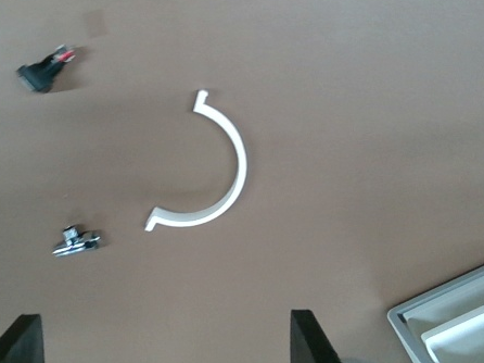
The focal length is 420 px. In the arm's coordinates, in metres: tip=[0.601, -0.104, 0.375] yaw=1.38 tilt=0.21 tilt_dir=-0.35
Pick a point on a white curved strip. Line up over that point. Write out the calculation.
White curved strip: at (160, 216)
Going straight down, the gripper lands at: (196, 125)
Error right in the picture ≈ -0.050 m
Error up in the picture ≈ -0.117 m
Picture right, in the arm's axes = (cos(yaw), sin(yaw)) = (cos(1.38), sin(1.38)) = (0.190, 0.982)
Picture up, in the arm's axes = (-sin(yaw), cos(yaw)) = (-0.982, 0.190)
Move = error right × picture right + error up × picture up = -0.050 × (0.190, 0.982) + (-0.117) × (-0.982, 0.190) = (0.105, -0.071) m
Target = tip + move = (0.601, -0.104) + (0.105, -0.071) = (0.706, -0.175) m
Distance to move = √(0.105² + (-0.071)²) = 0.127 m
Lined up to begin with (within 0.02 m)? 0.127 ≥ 0.02, so no
